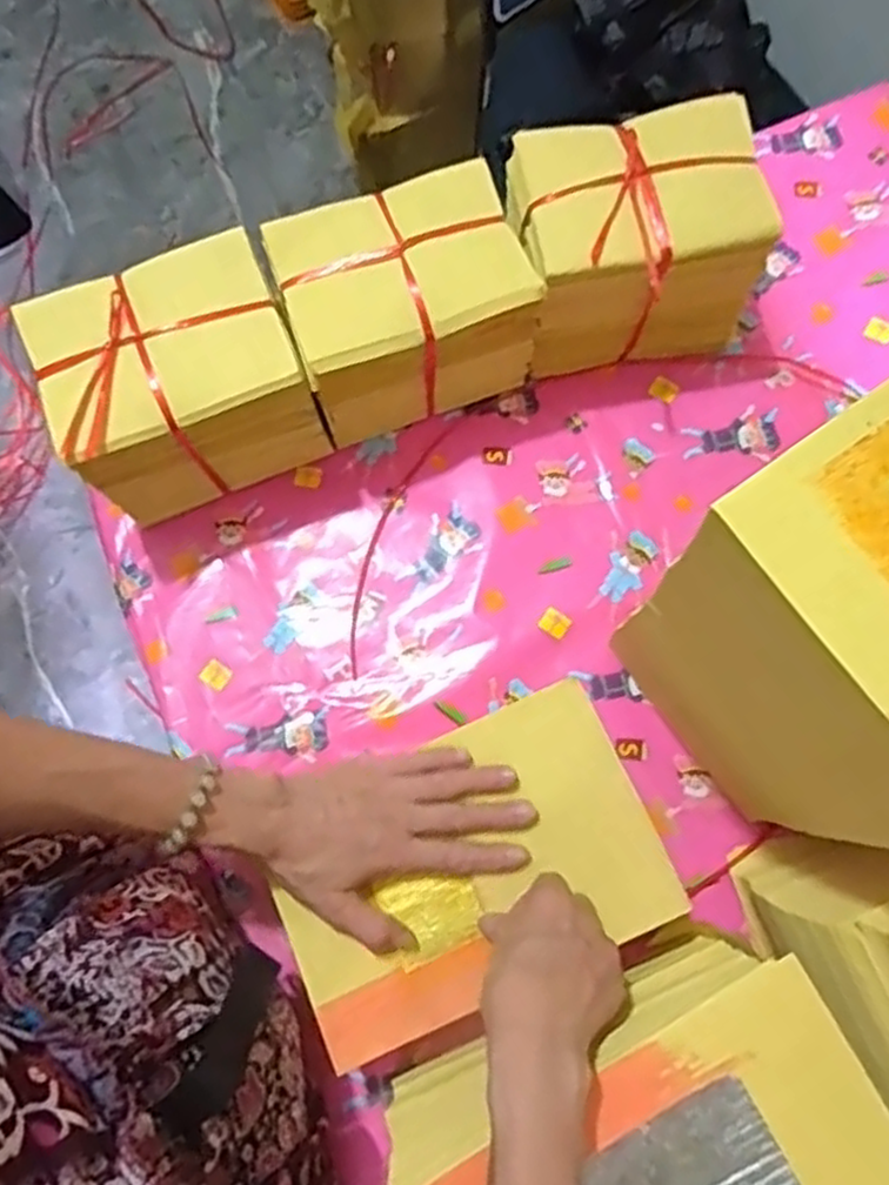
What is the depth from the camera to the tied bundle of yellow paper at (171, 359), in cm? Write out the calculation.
Edge pixels: (46, 426), (290, 336)
Real size across the view ≈ 18.9 cm
Size in the image = √((290 - 46)² + (426 - 336)²) = 260 px
Focal length ≈ 850 px
Depth = focal length × real size / size in the image = 850 × 18.9 / 260 = 61.8 cm
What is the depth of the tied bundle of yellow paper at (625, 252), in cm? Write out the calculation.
Edge pixels: (527, 254), (780, 214)
Real size across the view ≈ 19.5 cm
Size in the image = √((780 - 527)² + (254 - 214)²) = 256 px
Depth = focal length × real size / size in the image = 850 × 19.5 / 256 = 64.7 cm
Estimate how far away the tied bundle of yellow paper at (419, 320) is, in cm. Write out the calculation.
Edge pixels: (294, 340), (530, 261)
Real size across the view ≈ 18.6 cm
Size in the image = √((530 - 294)² + (340 - 261)²) = 249 px
Depth = focal length × real size / size in the image = 850 × 18.6 / 249 = 63.5 cm
